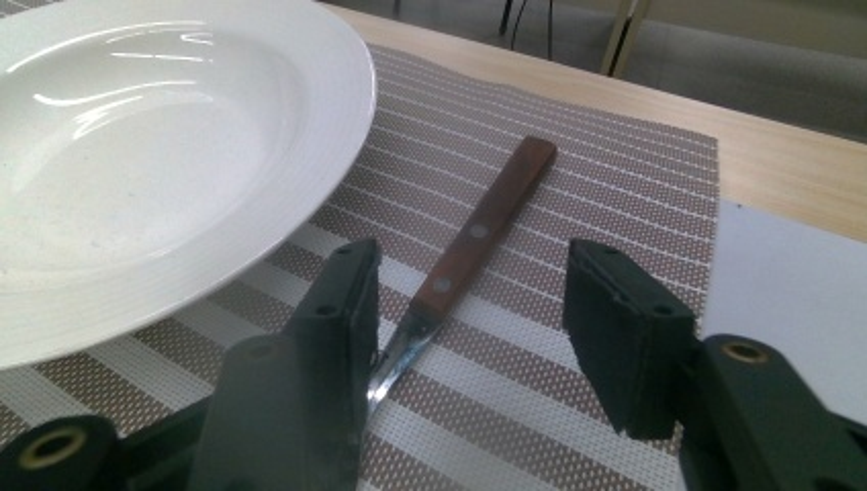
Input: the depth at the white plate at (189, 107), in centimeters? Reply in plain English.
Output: The camera sees the white plate at (189, 107) at a depth of 21.0 centimeters.
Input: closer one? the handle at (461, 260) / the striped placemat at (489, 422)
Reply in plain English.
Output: Looking at the handle at (461, 260) and the striped placemat at (489, 422), the camera sits closer to the striped placemat.
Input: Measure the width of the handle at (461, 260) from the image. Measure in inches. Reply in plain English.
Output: The width across the handle at (461, 260) works out to 0.5 inches.
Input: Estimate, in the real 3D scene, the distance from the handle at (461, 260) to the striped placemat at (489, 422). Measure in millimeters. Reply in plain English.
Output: The segment joining the handle at (461, 260) and the striped placemat at (489, 422) has a length of 53 millimeters.
